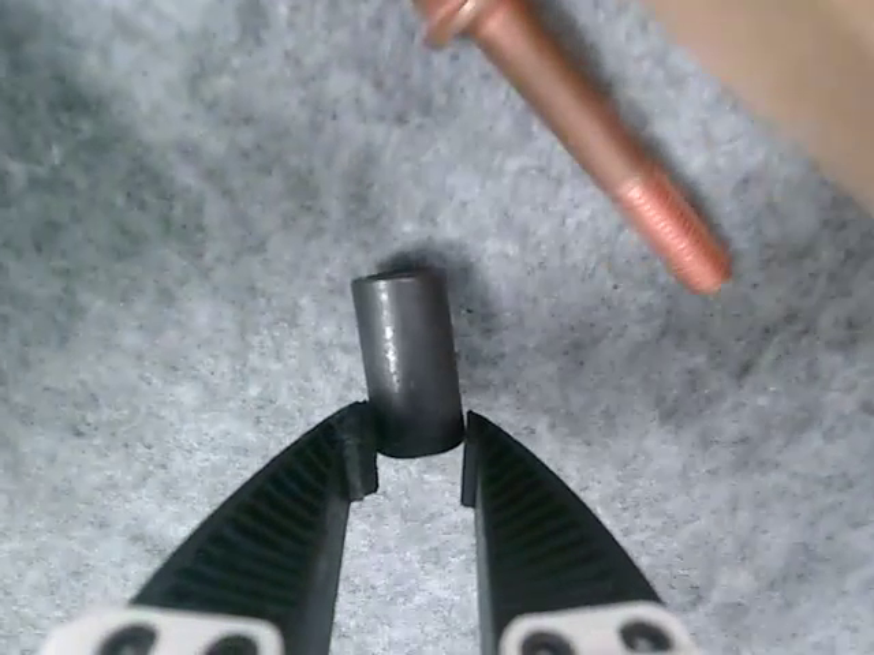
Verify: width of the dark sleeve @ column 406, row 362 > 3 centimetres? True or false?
false
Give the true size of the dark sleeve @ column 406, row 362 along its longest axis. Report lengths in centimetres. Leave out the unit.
3.4
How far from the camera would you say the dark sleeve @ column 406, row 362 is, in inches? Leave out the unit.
4.3
